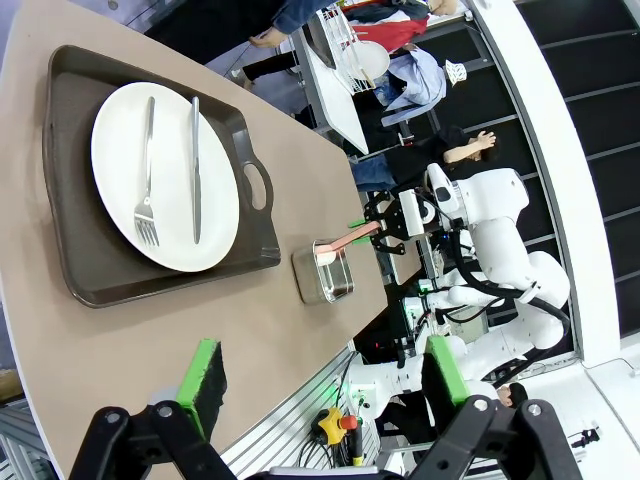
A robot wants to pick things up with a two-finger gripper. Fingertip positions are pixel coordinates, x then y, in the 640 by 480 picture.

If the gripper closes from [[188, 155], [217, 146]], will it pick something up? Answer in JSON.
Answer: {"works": true}

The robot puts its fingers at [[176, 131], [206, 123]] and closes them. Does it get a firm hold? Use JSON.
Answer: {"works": false, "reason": "slips"}

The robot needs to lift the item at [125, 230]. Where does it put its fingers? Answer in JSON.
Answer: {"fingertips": [[118, 79], [134, 110]]}

